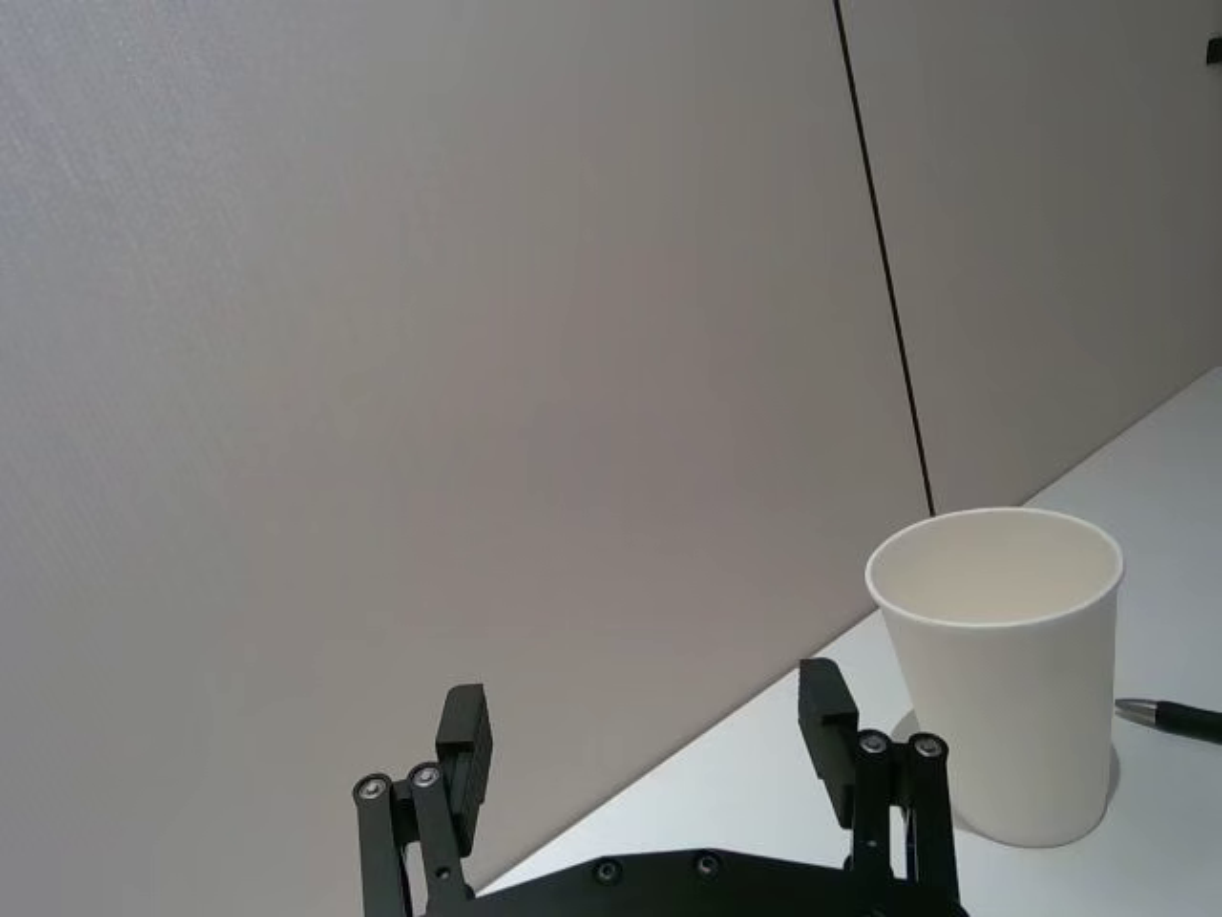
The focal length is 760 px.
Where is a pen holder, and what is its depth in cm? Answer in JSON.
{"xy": [997, 669], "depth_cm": 25.8}
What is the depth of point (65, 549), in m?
0.26
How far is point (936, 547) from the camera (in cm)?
32.6
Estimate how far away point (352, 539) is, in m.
0.31
